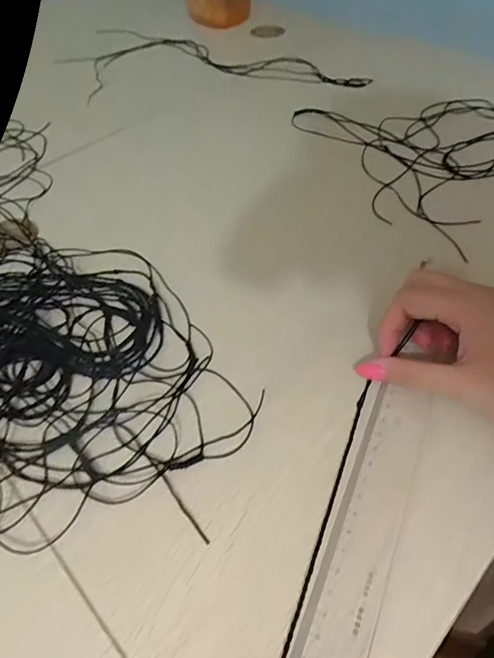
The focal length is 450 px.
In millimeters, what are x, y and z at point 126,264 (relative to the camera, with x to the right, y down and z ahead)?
(-99, -53, 369)

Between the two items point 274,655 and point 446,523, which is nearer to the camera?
point 274,655

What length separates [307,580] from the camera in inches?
8.75

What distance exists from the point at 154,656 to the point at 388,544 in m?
0.12

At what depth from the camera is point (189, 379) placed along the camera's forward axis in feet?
0.98

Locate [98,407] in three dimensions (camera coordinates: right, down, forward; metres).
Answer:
(-0.094, 0.050, 0.286)

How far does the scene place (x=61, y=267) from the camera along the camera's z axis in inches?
14.57

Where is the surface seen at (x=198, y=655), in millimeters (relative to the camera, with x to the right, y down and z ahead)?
(-22, 150, 207)

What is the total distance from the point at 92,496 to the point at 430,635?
0.597ft

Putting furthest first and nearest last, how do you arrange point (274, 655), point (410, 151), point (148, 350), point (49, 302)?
point (410, 151)
point (49, 302)
point (148, 350)
point (274, 655)

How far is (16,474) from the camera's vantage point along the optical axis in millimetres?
261

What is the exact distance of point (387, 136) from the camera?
47.5 centimetres

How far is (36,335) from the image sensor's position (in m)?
0.32

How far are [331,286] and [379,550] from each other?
19.9 centimetres

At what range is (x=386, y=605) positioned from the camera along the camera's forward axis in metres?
0.21

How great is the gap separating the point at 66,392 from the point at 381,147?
382 mm

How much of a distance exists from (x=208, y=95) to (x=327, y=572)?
0.56 m

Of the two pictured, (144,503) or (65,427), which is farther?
(65,427)

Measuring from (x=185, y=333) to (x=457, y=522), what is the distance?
203 mm

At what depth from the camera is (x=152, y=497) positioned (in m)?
0.25

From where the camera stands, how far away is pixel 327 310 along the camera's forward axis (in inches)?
13.59

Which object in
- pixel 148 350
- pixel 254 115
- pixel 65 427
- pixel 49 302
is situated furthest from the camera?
pixel 254 115
